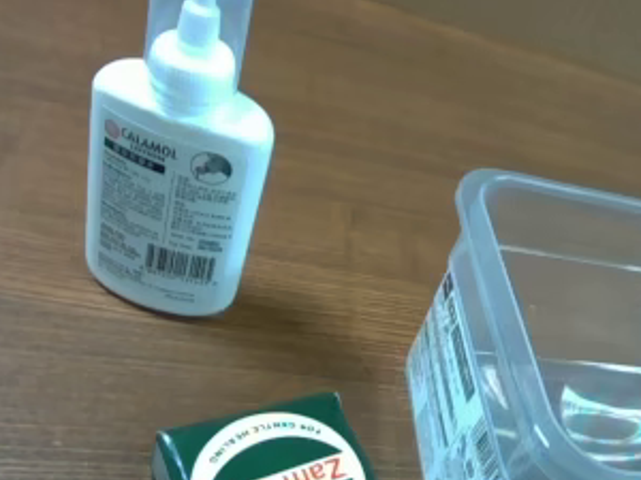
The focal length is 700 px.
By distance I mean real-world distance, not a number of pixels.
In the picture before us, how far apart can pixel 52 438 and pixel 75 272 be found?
0.079m

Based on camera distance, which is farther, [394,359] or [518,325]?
[394,359]

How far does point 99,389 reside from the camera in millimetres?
264

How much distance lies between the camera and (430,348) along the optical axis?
0.268m

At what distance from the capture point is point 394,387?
0.295 m

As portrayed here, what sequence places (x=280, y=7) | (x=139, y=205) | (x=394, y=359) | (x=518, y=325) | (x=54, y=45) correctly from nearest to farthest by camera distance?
(x=518, y=325) < (x=139, y=205) < (x=394, y=359) < (x=54, y=45) < (x=280, y=7)

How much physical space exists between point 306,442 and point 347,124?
253 millimetres

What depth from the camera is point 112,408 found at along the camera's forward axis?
0.848 ft

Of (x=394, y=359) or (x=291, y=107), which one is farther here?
(x=291, y=107)

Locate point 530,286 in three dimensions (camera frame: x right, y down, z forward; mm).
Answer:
(90, 20, 285)

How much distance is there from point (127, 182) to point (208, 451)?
97mm

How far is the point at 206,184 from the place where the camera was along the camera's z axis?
0.815 ft

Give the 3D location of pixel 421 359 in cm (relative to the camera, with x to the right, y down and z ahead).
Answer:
(4.2, 4.9, 28.1)

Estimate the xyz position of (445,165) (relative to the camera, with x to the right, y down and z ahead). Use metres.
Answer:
(0.080, -0.047, 0.436)

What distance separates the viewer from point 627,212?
0.260 metres

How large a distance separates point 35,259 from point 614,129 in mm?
440

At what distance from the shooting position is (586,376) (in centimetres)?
32.6

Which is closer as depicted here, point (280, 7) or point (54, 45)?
point (54, 45)

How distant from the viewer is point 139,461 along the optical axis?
245 millimetres

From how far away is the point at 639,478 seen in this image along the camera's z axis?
169mm

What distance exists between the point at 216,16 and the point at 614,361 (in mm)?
244

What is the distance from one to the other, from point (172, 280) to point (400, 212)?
151mm

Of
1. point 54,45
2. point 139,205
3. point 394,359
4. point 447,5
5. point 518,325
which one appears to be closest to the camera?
point 518,325
